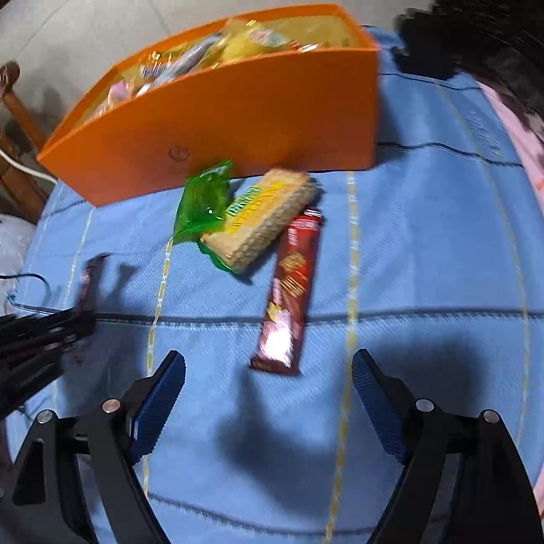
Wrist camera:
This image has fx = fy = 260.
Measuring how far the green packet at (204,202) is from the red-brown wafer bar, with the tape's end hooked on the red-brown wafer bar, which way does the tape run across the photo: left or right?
Left.

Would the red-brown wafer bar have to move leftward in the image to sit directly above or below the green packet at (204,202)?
Yes.

